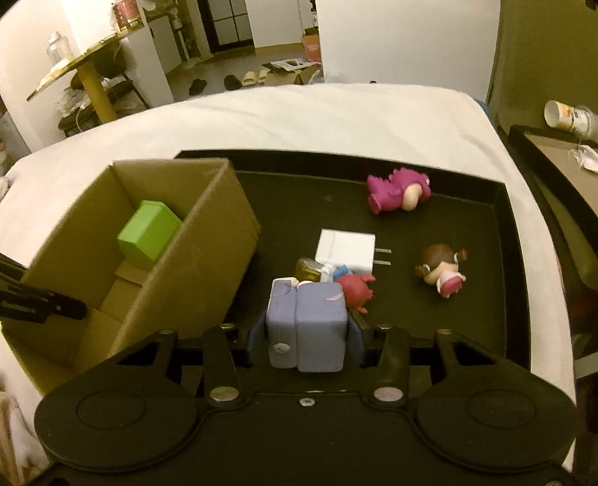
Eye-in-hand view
<question>What depth would a depth sensor at the camera report for the pale purple block at <307, 321>?
A) 11.9 cm
B) 5.7 cm</question>
<answer>A</answer>
<question>Could you check which is nearer to the camera, point <306, 166> or the black tray at <501, 224>?
A) the black tray at <501, 224>
B) point <306, 166></question>
<answer>A</answer>
<question>What is the depth value of the white plug at <346, 252>?
A) 43.0 cm
B) 11.3 cm
C) 5.8 cm
D) 22.1 cm</question>
<answer>D</answer>
<question>The bed at <299, 116> closer than the brown-haired doll at <441, 269>?
A) No
B) Yes</question>
<answer>A</answer>
<question>From the camera, how far is point <153, 265>?
A) 8.7 cm
B) 22.4 cm
C) 13.9 cm</question>
<answer>B</answer>
<question>Is point <288, 129> set back farther from the camera than point <397, 314>?
A) No
B) Yes</question>
<answer>B</answer>
